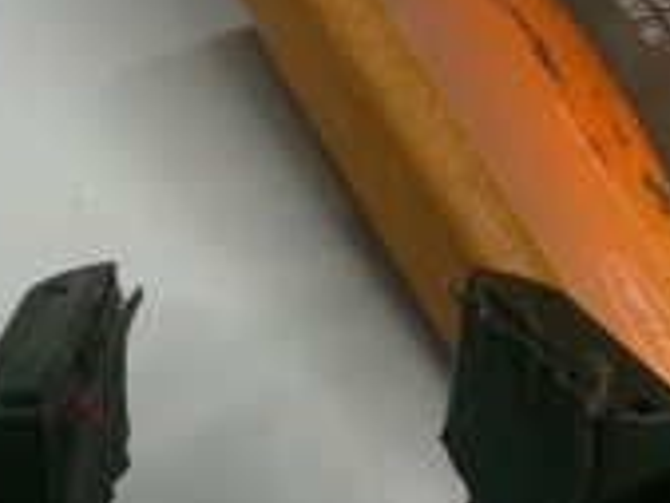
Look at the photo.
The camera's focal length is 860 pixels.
**Question:** Does the point at x=299, y=41 fall at a range of less than 30 cm from the camera? Return a boolean.
**Answer:** true

**Question:** Is the point at x=346, y=29 set back farther from the camera than the point at x=612, y=394? Return a boolean.
**Answer:** true

**Question:** From this vantage point, how far off is the point at x=438, y=366, in centimetres?
**Answer:** about 17.3 cm

